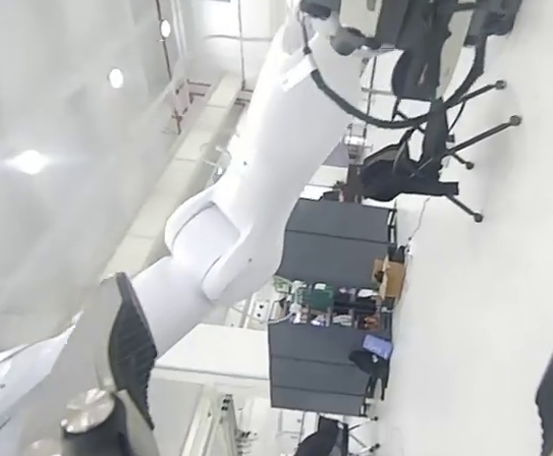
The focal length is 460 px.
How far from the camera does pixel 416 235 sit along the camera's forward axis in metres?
4.342

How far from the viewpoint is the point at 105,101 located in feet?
20.735

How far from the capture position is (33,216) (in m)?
5.624

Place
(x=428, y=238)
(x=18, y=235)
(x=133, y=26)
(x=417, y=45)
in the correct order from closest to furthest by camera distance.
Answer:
1. (x=417, y=45)
2. (x=428, y=238)
3. (x=18, y=235)
4. (x=133, y=26)

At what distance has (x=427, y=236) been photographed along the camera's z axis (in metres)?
3.850

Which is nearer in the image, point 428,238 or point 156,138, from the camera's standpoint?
point 428,238

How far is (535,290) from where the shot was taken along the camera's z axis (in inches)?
69.58

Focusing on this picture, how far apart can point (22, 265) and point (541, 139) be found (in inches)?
214.10

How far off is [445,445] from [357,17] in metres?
2.937

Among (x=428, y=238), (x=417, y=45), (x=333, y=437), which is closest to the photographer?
(x=417, y=45)

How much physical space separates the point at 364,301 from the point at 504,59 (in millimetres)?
2941

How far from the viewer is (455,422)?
97.12 inches

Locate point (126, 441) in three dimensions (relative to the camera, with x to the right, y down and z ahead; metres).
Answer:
(-0.024, 0.036, 0.080)

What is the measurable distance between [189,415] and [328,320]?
9.077ft

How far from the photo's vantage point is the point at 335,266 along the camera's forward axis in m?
4.824

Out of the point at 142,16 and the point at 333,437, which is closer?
the point at 333,437

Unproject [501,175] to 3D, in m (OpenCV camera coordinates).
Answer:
(1.261, -0.289, 2.354)

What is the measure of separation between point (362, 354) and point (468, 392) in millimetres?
2634

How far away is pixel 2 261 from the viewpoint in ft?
17.591

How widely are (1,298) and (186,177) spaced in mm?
2776

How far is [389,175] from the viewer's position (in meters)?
2.657

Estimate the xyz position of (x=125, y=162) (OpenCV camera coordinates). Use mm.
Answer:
(-1969, -876, 6661)

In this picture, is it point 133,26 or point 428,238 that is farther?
point 133,26
